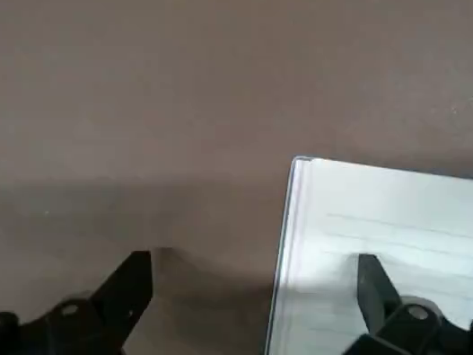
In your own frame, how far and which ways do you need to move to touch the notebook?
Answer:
Right by 88 mm / up by 11 mm / back by 13 mm.
